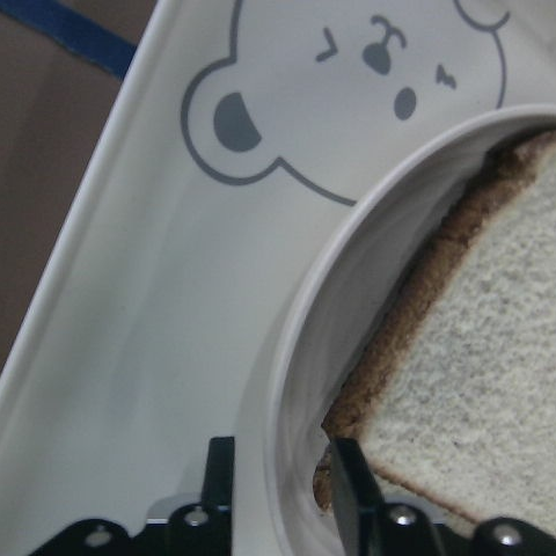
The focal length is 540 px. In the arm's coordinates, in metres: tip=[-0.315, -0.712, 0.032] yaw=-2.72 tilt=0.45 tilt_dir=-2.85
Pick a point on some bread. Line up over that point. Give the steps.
Bread: at (474, 402)
Going straight down, the gripper lands at: (267, 457)
Offset right in the image ≈ 0.062 m
Offset up in the image ≈ 0.015 m
Image right, in the arm's axes = (cos(yaw), sin(yaw)) = (cos(-2.72), sin(-2.72)) = (-0.912, -0.409)
Image up, in the arm's axes = (-sin(yaw), cos(yaw)) = (0.409, -0.912)
Move = offset right · image right + offset up · image up = 0.062 · (-0.912, -0.409) + 0.015 · (0.409, -0.912) = (-0.050, -0.039) m
Target = tip + move = (-0.315, -0.712) + (-0.050, -0.039) = (-0.365, -0.751) m
Distance to move = √((-0.050)² + (-0.039)²) = 0.063 m
Lined up before moving (within 0.02 m)? 0.063 ≥ 0.02, so no
